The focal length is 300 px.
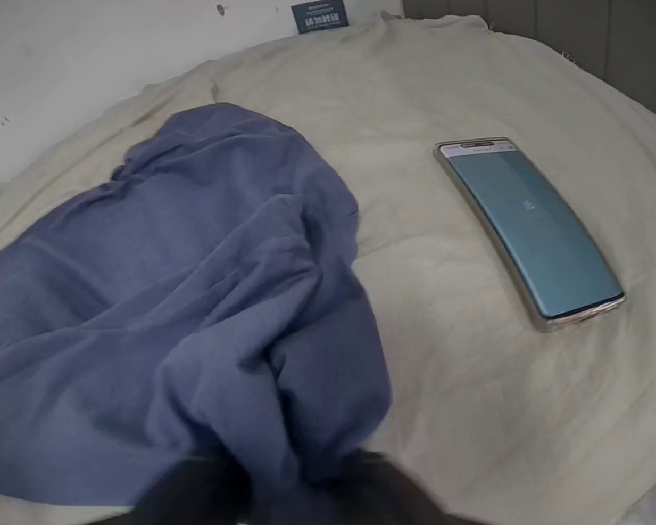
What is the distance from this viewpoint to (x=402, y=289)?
0.159 meters

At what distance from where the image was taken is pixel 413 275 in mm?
164

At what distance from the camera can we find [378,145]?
0.818 ft

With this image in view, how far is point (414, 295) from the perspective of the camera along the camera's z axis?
0.511ft

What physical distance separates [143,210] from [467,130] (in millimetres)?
290

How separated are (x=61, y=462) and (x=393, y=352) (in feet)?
0.643

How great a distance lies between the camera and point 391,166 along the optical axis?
22.9 centimetres

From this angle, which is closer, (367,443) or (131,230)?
(367,443)

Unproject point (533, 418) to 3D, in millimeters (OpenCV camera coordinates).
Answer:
(97, 65, 106)

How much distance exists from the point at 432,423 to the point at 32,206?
0.652 m

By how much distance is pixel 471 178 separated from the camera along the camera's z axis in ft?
0.662

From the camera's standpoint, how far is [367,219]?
0.197 m

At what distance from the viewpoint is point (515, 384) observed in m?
0.118

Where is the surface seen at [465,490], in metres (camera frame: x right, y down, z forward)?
(0.061, 0.089, 0.092)

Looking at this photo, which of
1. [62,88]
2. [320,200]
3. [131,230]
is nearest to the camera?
[320,200]

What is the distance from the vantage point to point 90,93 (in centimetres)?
77.2

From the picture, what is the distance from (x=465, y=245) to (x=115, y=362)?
21.8cm

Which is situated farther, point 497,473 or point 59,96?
point 59,96

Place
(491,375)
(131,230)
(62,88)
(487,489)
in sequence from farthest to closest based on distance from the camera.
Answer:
(62,88) → (131,230) → (491,375) → (487,489)

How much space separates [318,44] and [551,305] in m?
0.635

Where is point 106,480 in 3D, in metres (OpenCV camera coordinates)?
(-0.110, 0.108, 0.096)

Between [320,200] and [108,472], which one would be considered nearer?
[108,472]

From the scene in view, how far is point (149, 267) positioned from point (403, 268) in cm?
16.7
